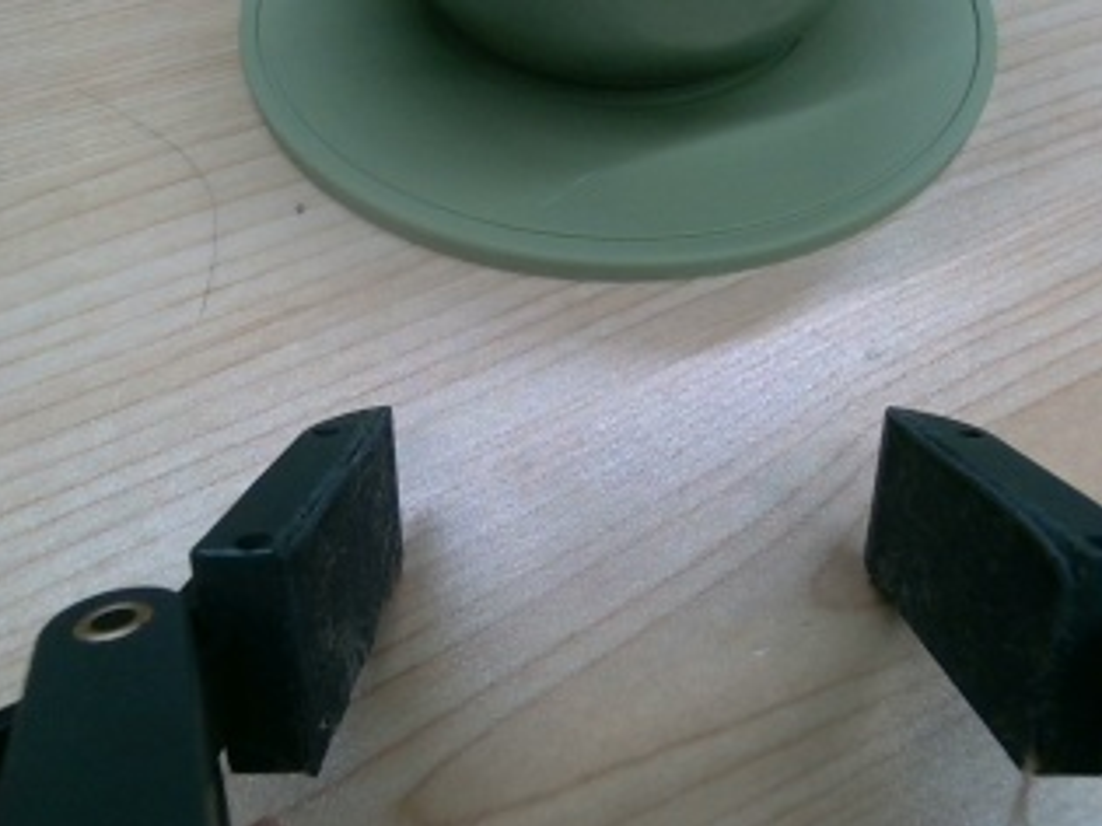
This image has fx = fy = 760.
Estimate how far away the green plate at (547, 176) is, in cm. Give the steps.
True span ≈ 12.9 cm
Edges: (278, 138), (963, 138)
Span in pixels = 963 − 278 = 685 px
Depth = focal length × true span / span in pixels = 760 × 12.9 / 685 = 14.3 cm
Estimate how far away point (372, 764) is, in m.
0.093
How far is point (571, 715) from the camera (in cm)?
9.6
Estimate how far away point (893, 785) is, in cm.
9.1
